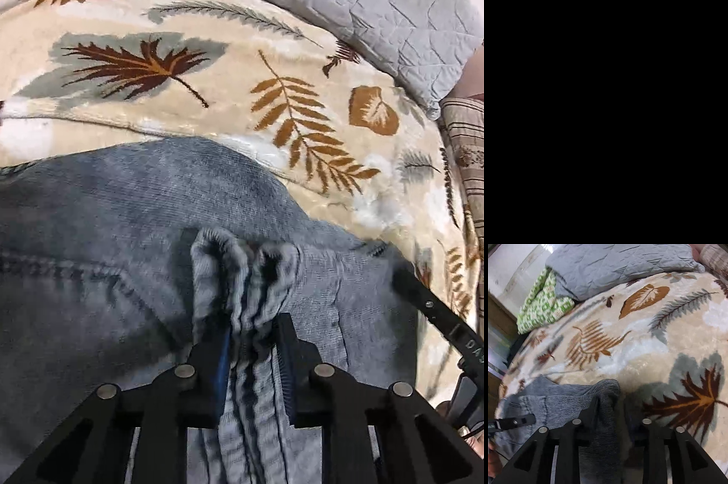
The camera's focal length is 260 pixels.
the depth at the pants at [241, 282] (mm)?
I'd estimate 115 millimeters.

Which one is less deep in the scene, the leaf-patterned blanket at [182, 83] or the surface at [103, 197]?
Looks like the surface at [103, 197].

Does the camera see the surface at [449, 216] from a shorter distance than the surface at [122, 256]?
no

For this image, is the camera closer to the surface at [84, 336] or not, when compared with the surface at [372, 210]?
yes

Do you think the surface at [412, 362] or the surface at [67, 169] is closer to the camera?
The surface at [67, 169], I think.

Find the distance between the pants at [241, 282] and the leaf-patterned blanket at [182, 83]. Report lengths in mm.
About 163 millimeters, straight-line.

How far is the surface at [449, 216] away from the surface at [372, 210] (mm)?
Just about 284 millimeters.

